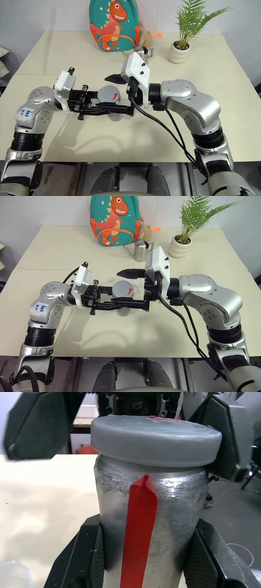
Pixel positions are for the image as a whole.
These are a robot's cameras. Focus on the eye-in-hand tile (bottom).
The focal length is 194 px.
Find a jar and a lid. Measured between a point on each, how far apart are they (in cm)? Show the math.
Jar: at (145, 551), depth ≈ 7.0 cm
Lid: at (155, 438), depth ≈ 5.6 cm
Offset across the image ≈ 3.6 cm
Depth offset = 7.0 − 5.6 = 1.4 cm
Total distance = √(offset across the image² + depth offset²) = √(3.6² + 1.4²) = 3.9 cm
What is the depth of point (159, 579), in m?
0.079
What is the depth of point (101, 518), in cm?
7.8
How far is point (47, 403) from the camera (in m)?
0.072
